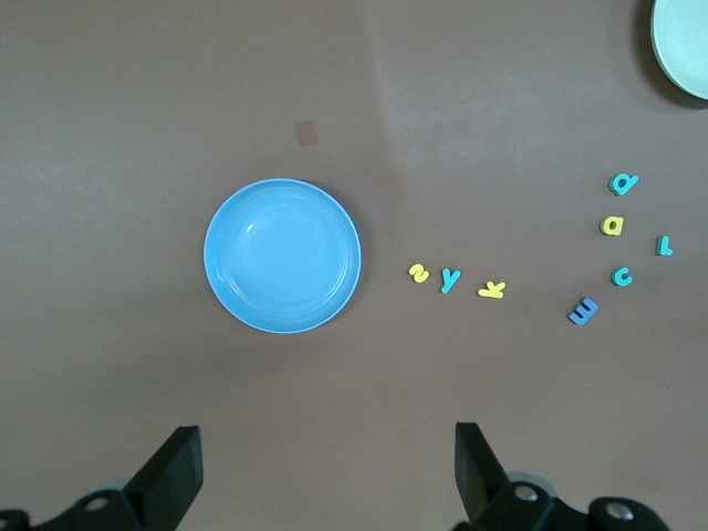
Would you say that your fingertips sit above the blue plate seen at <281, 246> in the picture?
No.
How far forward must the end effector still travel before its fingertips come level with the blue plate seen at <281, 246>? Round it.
40 cm or so.
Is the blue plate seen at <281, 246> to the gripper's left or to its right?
Left, that's it.
